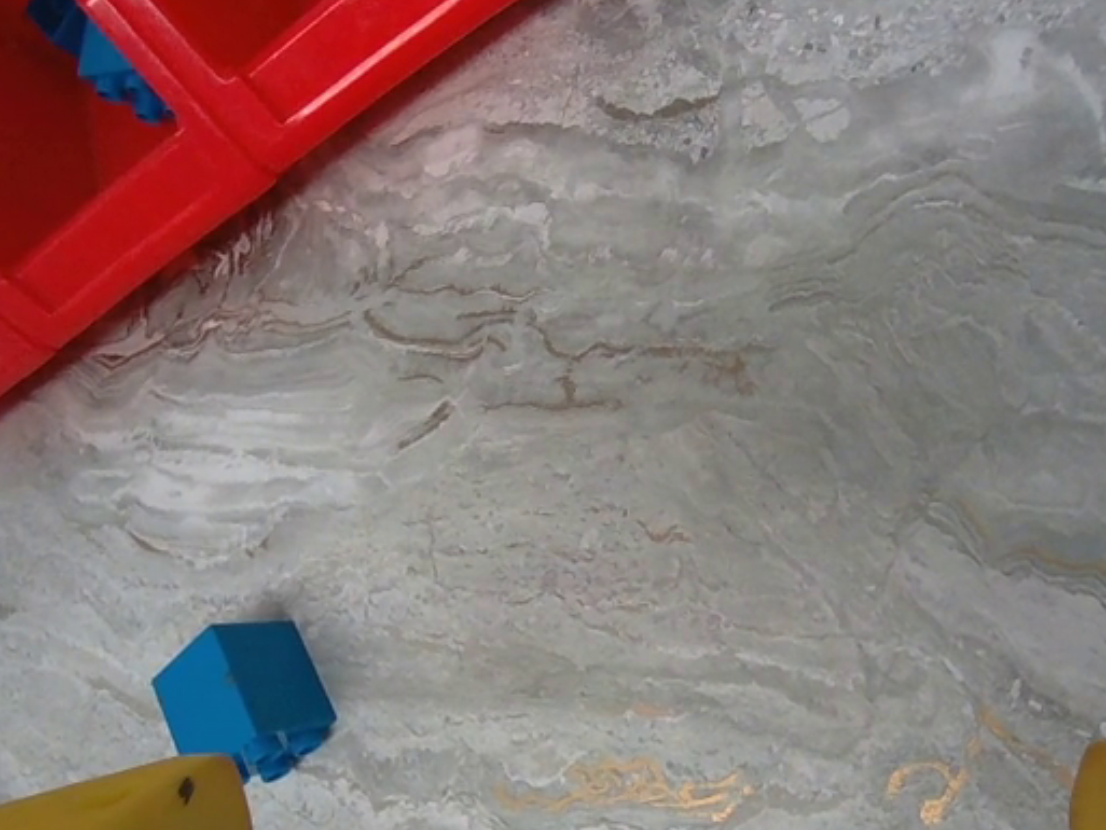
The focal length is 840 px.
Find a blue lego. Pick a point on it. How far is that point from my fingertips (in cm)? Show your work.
Where the fingertips would meet: pixel (661, 791), depth: about 9.3 cm
Blue lego: pixel (244, 697), depth: about 24.3 cm
Forward = object depth - fingertip depth = 24.3 - 9.3 = 15.0 cm
Right of the fingertips: about -12.0 cm
Down from the fingertips: about 3.0 cm
Total distance = sqrt(forward^2 + right^2 + down^2) = sqrt(15.0^2 + (-12.0)^2 + 3.0^2) = 19.4 cm
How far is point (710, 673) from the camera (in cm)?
21.8
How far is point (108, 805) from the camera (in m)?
0.08
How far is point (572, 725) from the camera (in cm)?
23.3
